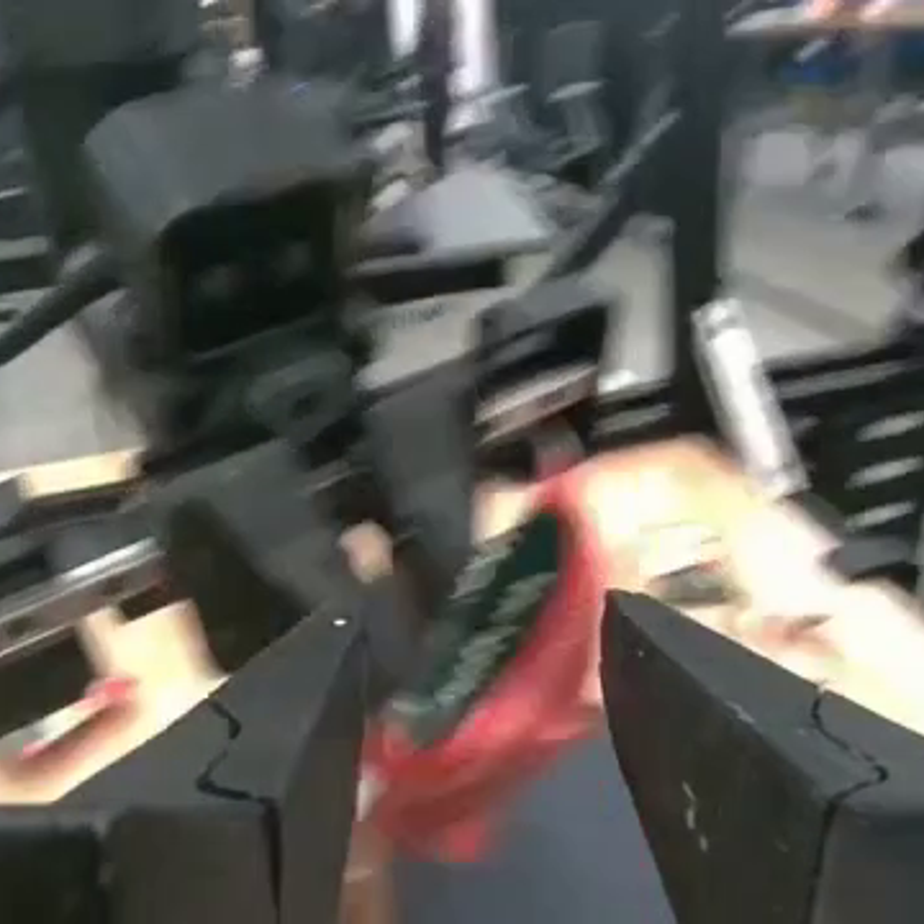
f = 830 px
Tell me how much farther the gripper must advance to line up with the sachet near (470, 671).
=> 1.5 cm
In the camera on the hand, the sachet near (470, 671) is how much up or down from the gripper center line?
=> down by 1.9 cm
